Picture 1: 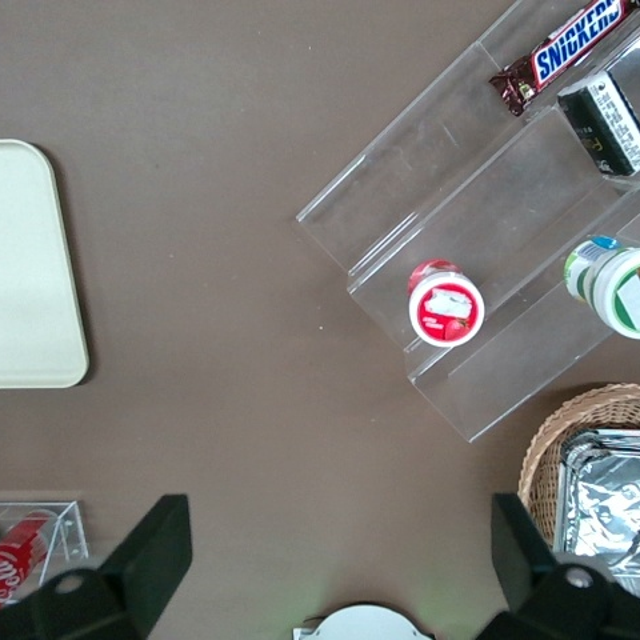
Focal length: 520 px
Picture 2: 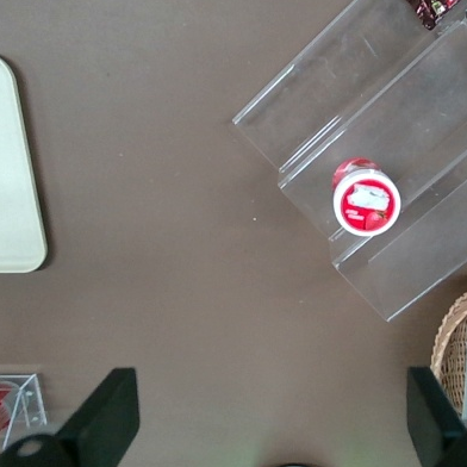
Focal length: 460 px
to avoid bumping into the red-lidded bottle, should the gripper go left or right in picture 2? left
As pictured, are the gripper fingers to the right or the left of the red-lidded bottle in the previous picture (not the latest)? left
